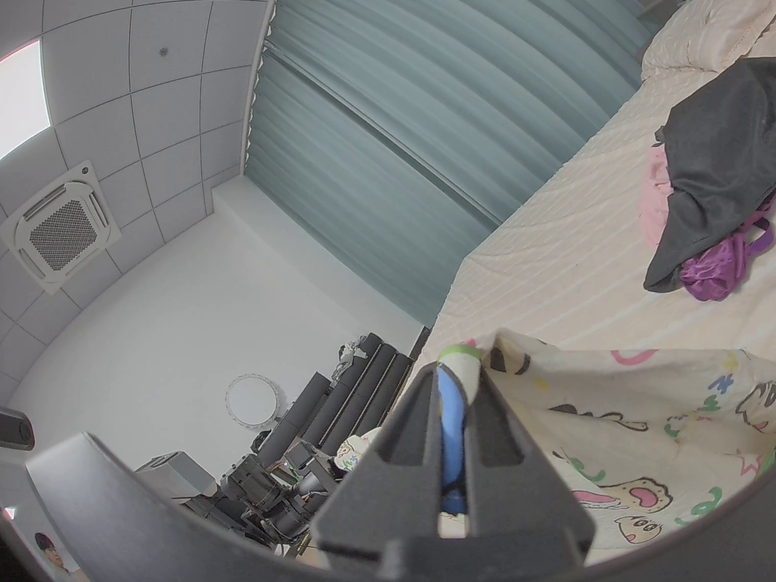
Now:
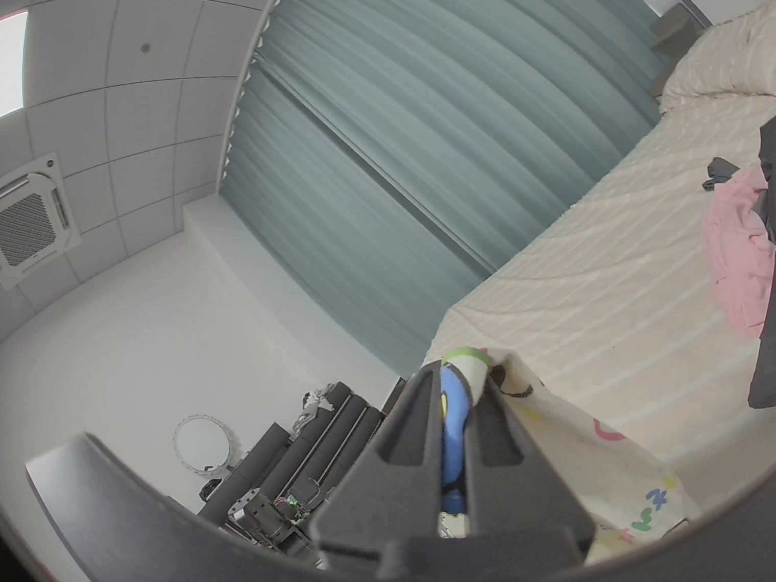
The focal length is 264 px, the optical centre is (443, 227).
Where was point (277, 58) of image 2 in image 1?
[288, 45]
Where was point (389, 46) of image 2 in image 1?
[394, 28]
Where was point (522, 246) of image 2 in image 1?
[524, 200]
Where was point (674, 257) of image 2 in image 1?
[623, 201]
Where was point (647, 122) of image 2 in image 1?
[632, 87]
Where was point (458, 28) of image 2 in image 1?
[457, 8]
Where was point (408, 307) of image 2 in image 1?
[427, 260]
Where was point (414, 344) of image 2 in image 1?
[435, 292]
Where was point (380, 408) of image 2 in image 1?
[407, 354]
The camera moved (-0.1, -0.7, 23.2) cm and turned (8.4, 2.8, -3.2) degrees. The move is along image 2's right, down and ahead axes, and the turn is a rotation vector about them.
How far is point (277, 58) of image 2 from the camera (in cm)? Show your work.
In image 1: (288, 45)
Lens distortion: too large to triangulate
Depth ~ 160.0 cm
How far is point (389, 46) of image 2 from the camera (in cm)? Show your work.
In image 1: (394, 28)
Lens distortion: too large to triangulate
Depth ~ 134.2 cm
